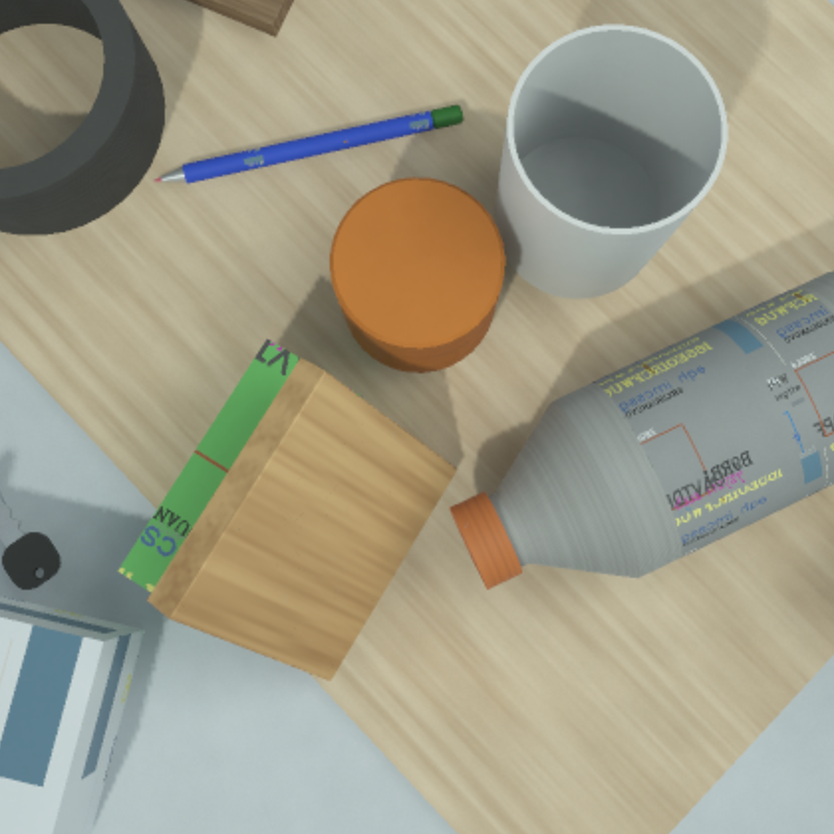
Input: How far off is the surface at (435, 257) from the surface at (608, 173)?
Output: Around 9.4 centimeters
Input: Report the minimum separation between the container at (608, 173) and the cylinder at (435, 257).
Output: Around 0.6 centimeters
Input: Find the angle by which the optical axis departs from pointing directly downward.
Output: Around 6 degrees
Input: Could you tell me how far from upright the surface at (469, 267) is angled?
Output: Around 90 degrees
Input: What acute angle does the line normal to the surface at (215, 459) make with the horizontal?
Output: Around 90 degrees
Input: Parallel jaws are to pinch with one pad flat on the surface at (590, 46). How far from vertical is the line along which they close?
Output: Around 89 degrees
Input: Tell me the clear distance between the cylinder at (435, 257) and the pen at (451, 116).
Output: Around 3.4 centimeters
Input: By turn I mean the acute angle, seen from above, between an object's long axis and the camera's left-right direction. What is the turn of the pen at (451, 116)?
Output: Around 13 degrees
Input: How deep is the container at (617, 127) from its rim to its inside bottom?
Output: Around 9.2 centimeters
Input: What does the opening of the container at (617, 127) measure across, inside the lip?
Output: Around 6.2 centimeters
